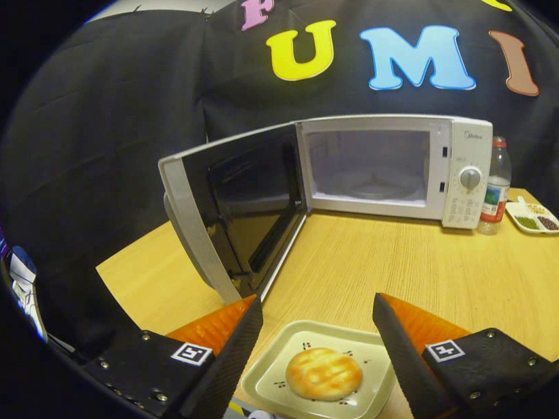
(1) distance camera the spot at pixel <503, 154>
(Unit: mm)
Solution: approximately 237mm
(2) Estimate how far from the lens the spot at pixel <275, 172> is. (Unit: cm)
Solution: approximately 34.7cm
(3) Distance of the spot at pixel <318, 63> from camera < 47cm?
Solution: no
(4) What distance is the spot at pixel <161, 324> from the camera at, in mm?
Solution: approximately 279mm
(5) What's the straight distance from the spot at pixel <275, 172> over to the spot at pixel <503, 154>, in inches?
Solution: approximately 16.6in
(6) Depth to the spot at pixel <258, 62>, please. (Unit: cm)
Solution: approximately 75.7cm
